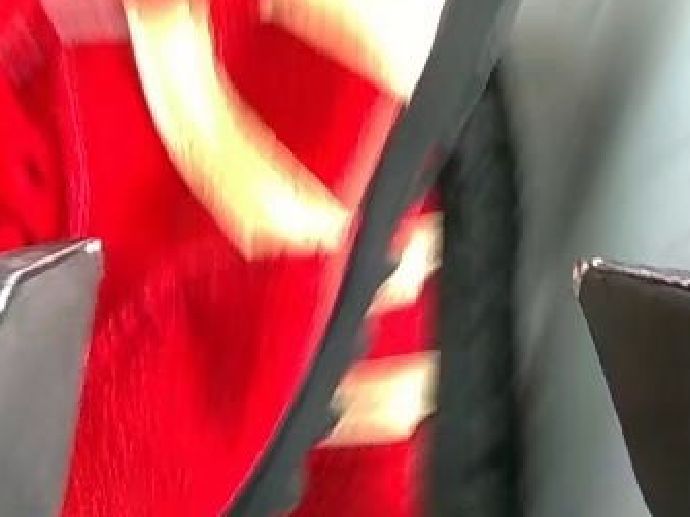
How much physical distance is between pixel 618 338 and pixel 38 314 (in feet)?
0.22

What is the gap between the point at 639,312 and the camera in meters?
0.09

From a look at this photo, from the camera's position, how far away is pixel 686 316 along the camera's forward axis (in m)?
0.08

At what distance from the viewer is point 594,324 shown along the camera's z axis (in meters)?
0.11

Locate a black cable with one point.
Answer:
(466, 342)

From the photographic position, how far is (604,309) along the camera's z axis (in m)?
0.10

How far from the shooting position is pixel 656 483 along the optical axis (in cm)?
9.0

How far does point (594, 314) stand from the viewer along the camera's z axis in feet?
0.35

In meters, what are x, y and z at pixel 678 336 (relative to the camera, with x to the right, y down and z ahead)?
(0.033, 0.008, 0.084)

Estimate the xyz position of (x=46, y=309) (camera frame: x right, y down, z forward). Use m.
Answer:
(-0.030, 0.005, 0.079)

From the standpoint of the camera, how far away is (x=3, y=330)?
0.07 meters

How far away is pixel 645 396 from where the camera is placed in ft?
0.30
